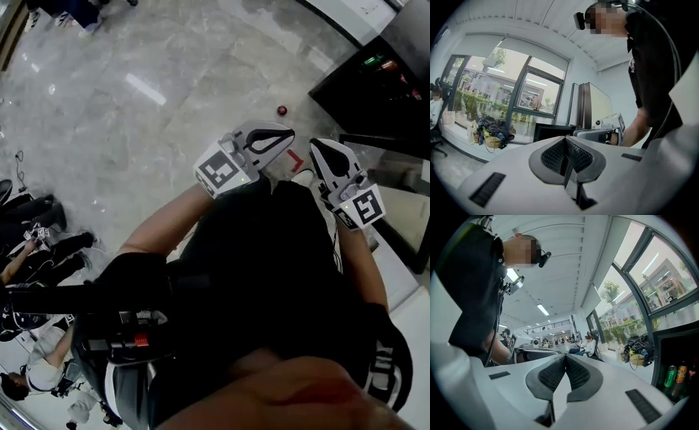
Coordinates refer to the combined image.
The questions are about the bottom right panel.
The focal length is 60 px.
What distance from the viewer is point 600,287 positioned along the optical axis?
4.666 feet

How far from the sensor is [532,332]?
4332 mm

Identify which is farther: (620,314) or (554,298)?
(554,298)

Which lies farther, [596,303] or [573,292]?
[573,292]

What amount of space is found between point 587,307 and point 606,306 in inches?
42.28

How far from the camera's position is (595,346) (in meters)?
1.674

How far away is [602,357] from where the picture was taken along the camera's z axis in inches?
66.07

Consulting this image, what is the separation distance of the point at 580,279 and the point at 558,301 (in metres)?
1.518

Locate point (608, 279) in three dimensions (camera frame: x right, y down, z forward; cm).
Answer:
(95.5, -97.6, 111.2)

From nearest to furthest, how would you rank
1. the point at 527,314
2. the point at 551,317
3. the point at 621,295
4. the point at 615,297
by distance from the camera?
the point at 621,295 < the point at 615,297 < the point at 527,314 < the point at 551,317

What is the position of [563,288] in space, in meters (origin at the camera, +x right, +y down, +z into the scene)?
(-0.100, -1.285, 2.204)

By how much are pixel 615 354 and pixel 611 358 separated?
14.7cm

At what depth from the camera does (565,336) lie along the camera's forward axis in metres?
4.522

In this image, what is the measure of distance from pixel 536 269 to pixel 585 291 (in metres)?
1.785

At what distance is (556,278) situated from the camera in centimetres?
170.7

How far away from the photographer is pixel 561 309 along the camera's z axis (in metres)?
3.747

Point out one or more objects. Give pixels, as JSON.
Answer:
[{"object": "green can", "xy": [670, 376]}]

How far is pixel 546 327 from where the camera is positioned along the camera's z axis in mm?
4353
